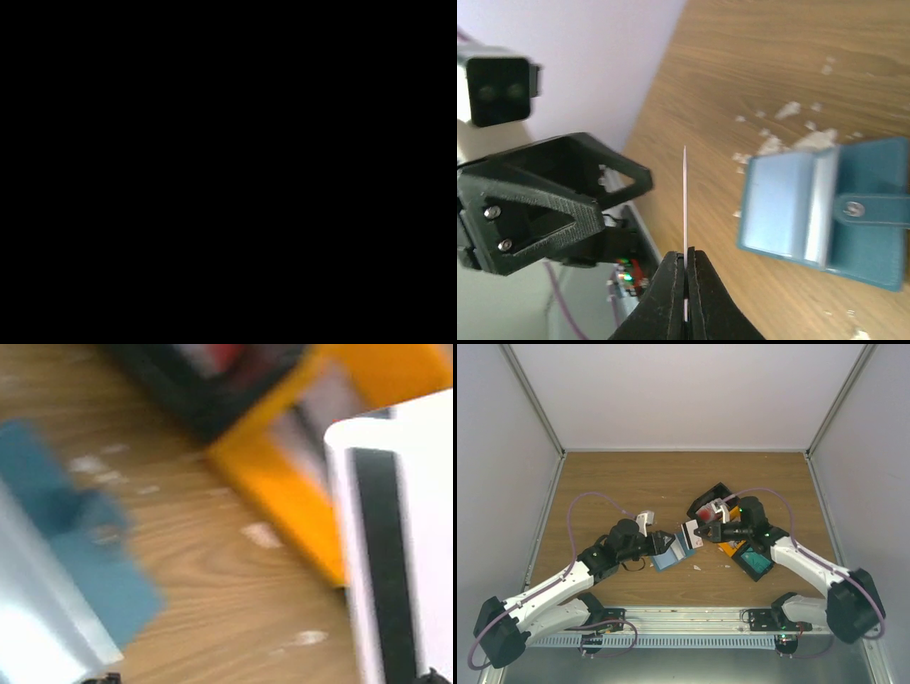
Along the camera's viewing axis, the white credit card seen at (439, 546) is 6 in out.
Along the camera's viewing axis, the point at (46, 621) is 9 in out.
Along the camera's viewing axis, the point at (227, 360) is 13 in out.
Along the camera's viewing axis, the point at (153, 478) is 12 in out.
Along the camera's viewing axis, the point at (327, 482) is 15 in out.
